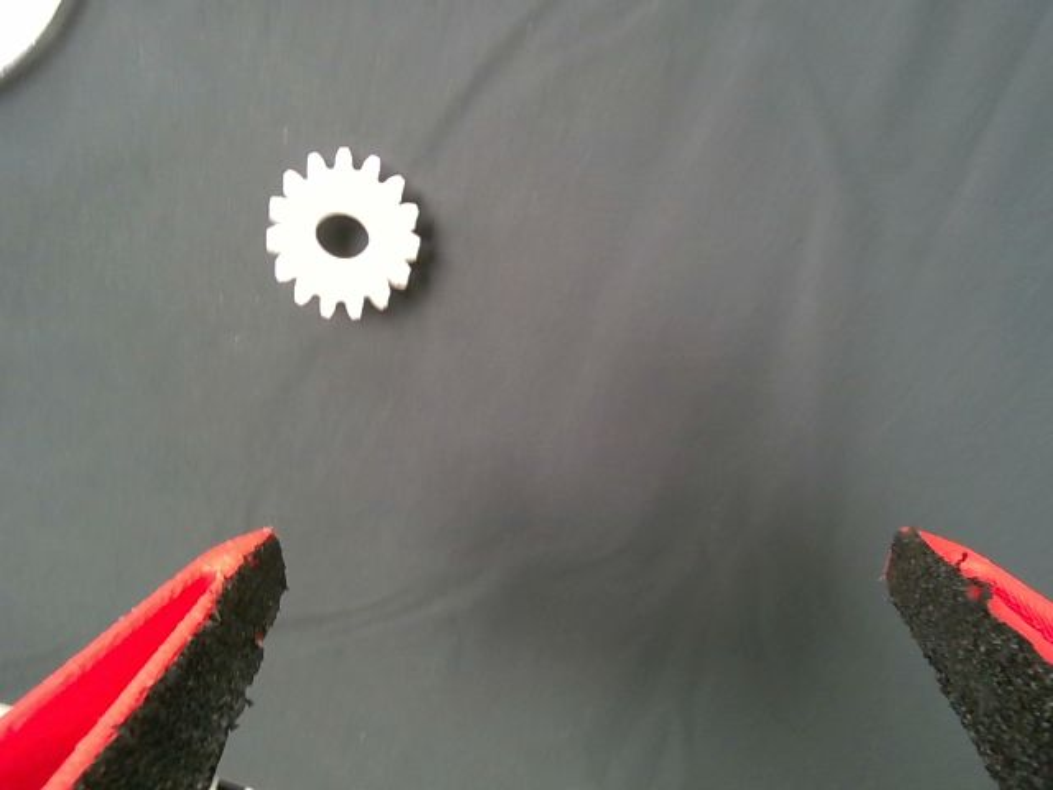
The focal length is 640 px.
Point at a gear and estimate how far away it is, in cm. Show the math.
Location: (341, 198)
Edges: (336, 305), (351, 156)
Apparent size = √((351 − 336)² + (305 − 156)²) = 150 px
Real size ≈ 3.9 cm
Depth = focal length × real size / apparent size = 640 × 3.9 / 150 = 16.6 cm
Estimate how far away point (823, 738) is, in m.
0.22
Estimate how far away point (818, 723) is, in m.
0.22
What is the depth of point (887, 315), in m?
0.20
